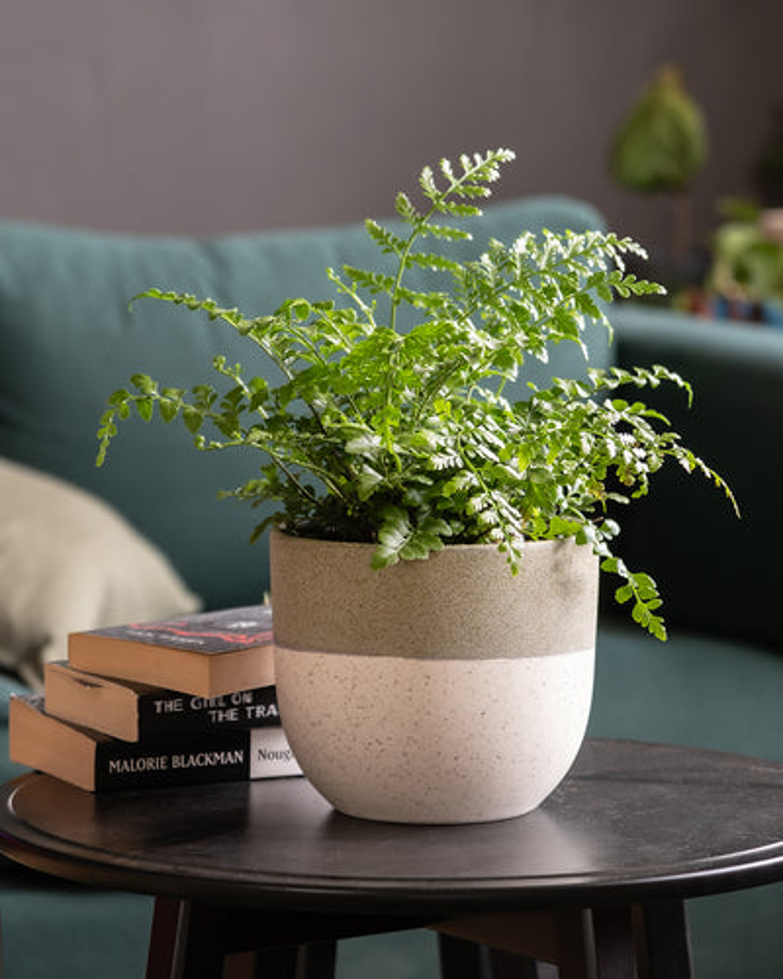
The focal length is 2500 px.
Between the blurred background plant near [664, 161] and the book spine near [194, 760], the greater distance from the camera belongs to the blurred background plant.
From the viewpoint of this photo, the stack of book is 1.46 metres away.
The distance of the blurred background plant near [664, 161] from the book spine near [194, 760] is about 2.51 metres.
